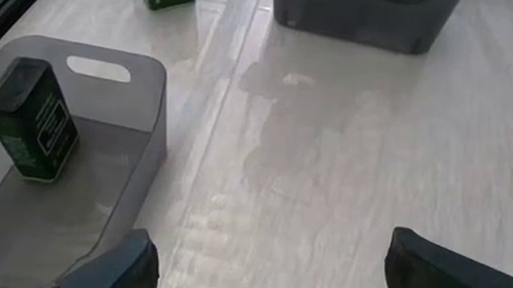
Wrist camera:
the dark green carton at <26, 110> grip opening	64 mm
the dark green carton at <26, 110> len	93 mm
